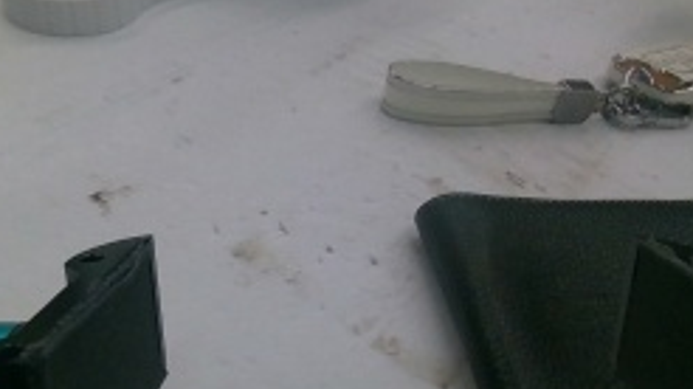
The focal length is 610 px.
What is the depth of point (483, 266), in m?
0.172
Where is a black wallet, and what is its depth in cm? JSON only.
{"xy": [531, 257], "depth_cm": 17.8}
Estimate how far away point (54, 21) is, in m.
0.256
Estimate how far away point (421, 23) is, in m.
0.312
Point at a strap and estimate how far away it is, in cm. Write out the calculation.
Position in the image: (449, 94)
Opposite edges: (387, 93), (595, 93)
Size in pixels = 595 − 387 = 208 px
Real size ≈ 8.8 cm
Distance = focal length × real size / size in pixels = 610 × 8.8 / 208 = 25.8 cm
